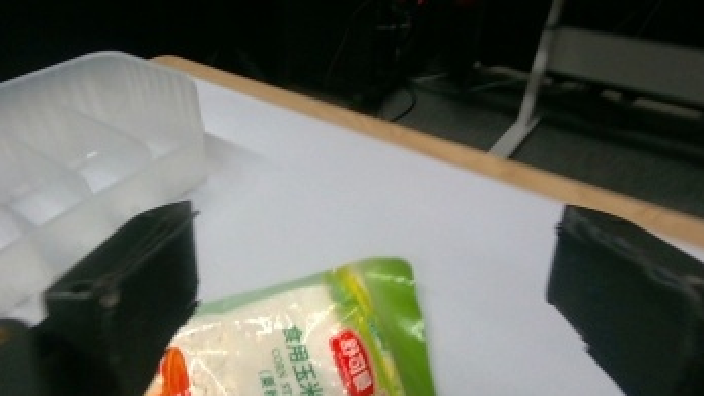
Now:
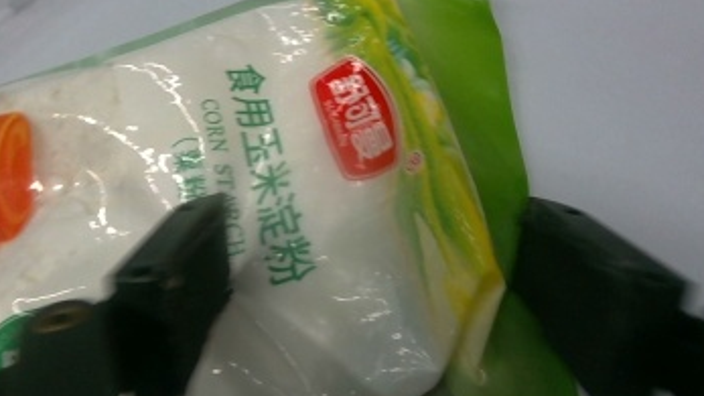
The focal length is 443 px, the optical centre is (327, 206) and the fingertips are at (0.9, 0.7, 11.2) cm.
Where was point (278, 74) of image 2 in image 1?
[311, 332]
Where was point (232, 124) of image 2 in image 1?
[287, 362]
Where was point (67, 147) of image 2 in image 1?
[204, 369]
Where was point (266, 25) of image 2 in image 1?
[302, 301]
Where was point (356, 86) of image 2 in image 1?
[352, 346]
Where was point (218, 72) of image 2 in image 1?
[278, 331]
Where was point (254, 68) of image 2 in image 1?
[297, 326]
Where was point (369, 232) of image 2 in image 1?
out of view
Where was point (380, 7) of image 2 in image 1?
[362, 299]
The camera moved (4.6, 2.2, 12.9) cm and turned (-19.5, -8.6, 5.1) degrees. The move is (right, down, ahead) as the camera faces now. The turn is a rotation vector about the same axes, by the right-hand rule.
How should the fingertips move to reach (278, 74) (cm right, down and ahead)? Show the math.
Match in image 1: (311, 332)
Lens distortion: small
Without the rotation = (311, 332) rotated by (19.5, 8.6, -5.1) degrees = (382, 176)
Shift in x = 382 - 278 = 104 px
Pixels from centre = 382 - 327 = 55 px
Depth = (focal length · move right - pixels from centre · move ahead) / shift = (443 · 4.6 - 55 · 12.9) / 104 = (2037.8 - 709.5) / 104 = 1328.3 / 104 = 12.8 cm
Right of the camera = (x - centre x) · depth / focal length = (278 - 327) · 12.8 / 443 = -1.4 cm
Down from the camera = (y - centre y) · depth / focal length = (74 - 206) · 12.8 / 443 = -3.8 cm
From the fingertips = (right, down, depth) - fingertips = (-1.4, -3.8, 12.8) - (0.9, 0.7, 11.2) = (-2.3, -4.5, 1.6) cm
Would the fingertips close on that exact spot? no
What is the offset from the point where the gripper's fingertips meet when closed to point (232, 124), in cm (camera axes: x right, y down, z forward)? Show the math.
Match in image 1: (287, 362)
Lens distortion: small
Without the rotation = (287, 362) rotated by (19.5, 8.6, -5.1) degrees = (361, 205)
Shift in x = 361 - 232 = 129 px
Pixels from centre = 361 - 327 = 34 px
Depth = (focal length · move right - pixels from centre · move ahead) / shift = (443 · 4.6 - 34 · 12.9) / 129 = (2037.8 - 438.6) / 129 = 1599.2 / 129 = 12.4 cm
Right of the camera = (x - centre x) · depth / focal length = (232 - 327) · 12.4 / 443 = -2.7 cm
Down from the camera = (y - centre y) · depth / focal length = (124 - 206) · 12.4 / 443 = -2.3 cm
From the fingertips = (right, down, depth) - fingertips = (-2.7, -2.3, 12.4) - (0.9, 0.7, 11.2) = (-3.6, -3.0, 1.2) cm
Would the fingertips close on that exact spot? no
